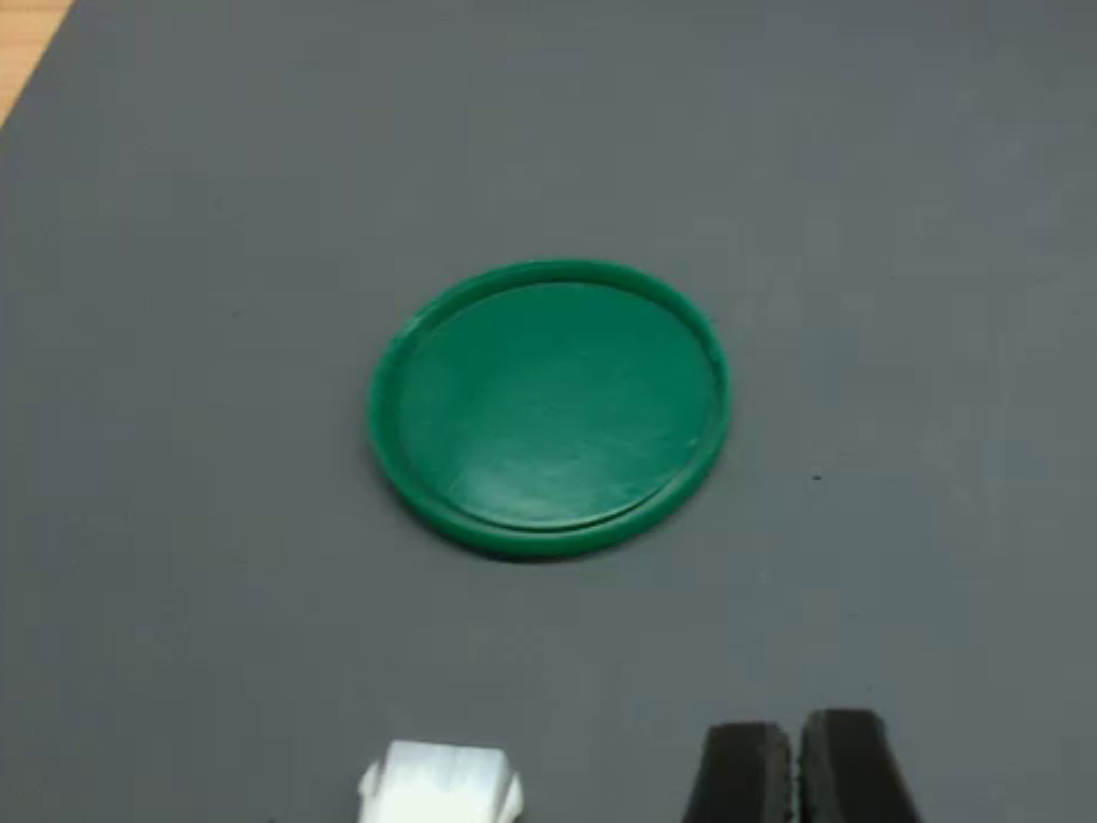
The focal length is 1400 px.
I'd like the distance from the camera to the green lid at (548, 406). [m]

Around 0.337 m.

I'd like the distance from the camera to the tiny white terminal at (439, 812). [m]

Around 0.266 m.

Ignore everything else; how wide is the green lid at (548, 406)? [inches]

Maybe 3.3 in.

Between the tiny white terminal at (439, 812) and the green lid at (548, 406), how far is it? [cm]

That's roughly 10.6 cm.

